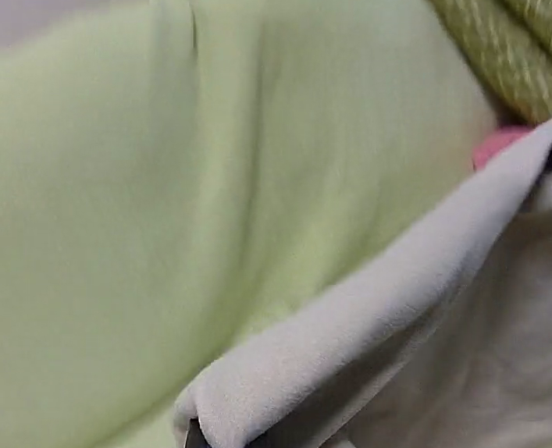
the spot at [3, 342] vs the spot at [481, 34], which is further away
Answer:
The spot at [481, 34]
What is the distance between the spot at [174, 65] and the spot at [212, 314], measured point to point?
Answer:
291 mm
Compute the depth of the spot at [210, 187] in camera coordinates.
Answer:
653 mm
